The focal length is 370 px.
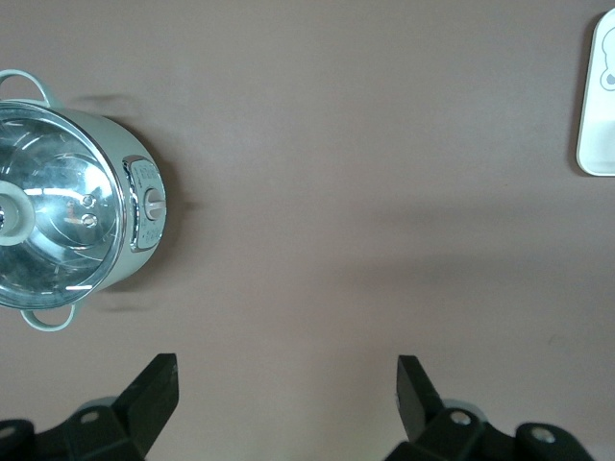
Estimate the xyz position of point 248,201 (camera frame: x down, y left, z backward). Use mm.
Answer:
(-50, 92, -555)

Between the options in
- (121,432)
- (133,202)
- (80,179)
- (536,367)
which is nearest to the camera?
(121,432)

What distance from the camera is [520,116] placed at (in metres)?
0.525

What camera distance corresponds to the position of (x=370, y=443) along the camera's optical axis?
2.023 ft

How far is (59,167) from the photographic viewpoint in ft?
1.630

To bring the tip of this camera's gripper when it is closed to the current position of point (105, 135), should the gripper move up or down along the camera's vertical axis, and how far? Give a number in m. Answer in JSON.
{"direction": "up", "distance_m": 0.180}

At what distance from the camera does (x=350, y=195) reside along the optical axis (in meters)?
0.550

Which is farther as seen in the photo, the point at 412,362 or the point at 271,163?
the point at 271,163

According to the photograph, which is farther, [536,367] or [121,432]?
[536,367]

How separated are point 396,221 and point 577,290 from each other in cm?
30.0

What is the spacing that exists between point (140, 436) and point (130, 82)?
21.15 inches

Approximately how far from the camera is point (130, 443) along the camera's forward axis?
88mm

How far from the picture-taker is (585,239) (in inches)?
21.72

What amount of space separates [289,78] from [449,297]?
40.2 centimetres

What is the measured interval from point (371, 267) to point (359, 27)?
34.2 cm

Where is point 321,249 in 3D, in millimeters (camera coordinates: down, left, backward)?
(22, -16, -564)

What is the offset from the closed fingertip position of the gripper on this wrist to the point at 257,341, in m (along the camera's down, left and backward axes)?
(0.108, 0.075, -0.427)

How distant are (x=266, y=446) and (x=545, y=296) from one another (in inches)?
20.08

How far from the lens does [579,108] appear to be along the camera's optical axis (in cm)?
52.1

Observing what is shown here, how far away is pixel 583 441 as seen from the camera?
60.5 cm

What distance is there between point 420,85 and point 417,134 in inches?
2.65

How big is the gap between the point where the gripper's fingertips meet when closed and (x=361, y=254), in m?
0.410

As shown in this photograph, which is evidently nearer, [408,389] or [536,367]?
[408,389]

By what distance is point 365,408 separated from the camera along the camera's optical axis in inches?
23.86

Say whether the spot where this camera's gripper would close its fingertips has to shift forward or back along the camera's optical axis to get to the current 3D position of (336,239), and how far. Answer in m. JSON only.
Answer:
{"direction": "forward", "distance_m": 0.397}

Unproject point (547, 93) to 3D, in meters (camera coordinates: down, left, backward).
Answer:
(-0.198, -0.333, -0.519)

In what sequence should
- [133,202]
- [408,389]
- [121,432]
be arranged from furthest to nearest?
[133,202] → [408,389] → [121,432]
